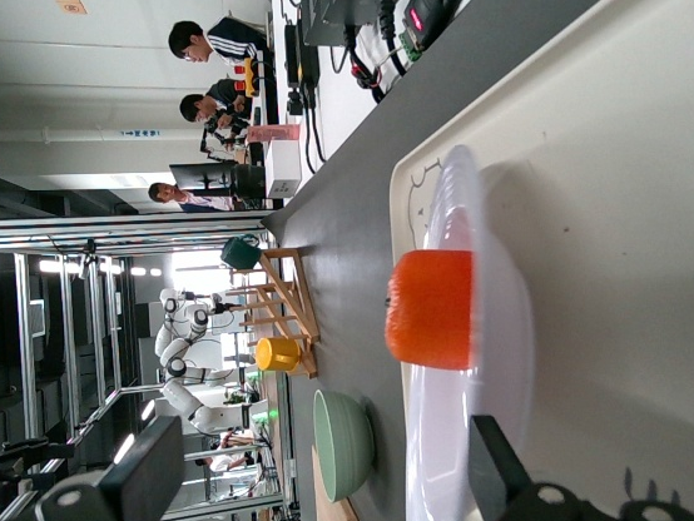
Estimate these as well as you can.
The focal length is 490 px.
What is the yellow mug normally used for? Holding drinks
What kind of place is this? It looks like a robotics lab or workshop with people at desks in the background.
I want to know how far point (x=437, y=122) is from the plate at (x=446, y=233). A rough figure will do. The distance is about 5 inches.
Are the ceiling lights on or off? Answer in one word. On
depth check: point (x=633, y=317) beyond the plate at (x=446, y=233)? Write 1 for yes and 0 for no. 0
